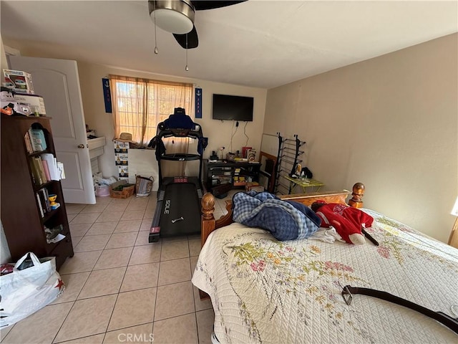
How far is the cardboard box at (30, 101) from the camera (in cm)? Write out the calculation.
Edge pixels: (13, 97), (44, 99)
True size: about 24.9 cm
Size in pixels = sqrt((44 - 13)^2 + (99 - 97)^2) = 31 px
Focal length: about 180 px
Distance from the camera = focal length * true size / size in pixels = 180 * 24.9 / 31 = 144.6 cm
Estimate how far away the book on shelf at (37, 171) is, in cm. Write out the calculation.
Edge pixels: (34, 157), (40, 185)
True size: about 23.6 cm
Size in pixels = sqrt((40 - 34)^2 + (185 - 157)^2) = 29 px
Distance from the camera = focal length * true size / size in pixels = 180 * 23.6 / 29 = 146.5 cm
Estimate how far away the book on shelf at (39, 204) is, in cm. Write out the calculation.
Edge pixels: (37, 193), (43, 217)
True size: about 20.3 cm
Size in pixels = sqrt((43 - 37)^2 + (217 - 193)^2) = 25 px
Distance from the camera = focal length * true size / size in pixels = 180 * 20.3 / 25 = 146.2 cm
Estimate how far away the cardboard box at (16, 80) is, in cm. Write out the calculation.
Edge pixels: (3, 83), (33, 87)
True size: about 24.2 cm
Size in pixels = sqrt((33 - 3)^2 + (87 - 83)^2) = 30 px
Distance from the camera = focal length * true size / size in pixels = 180 * 24.2 / 30 = 145.2 cm
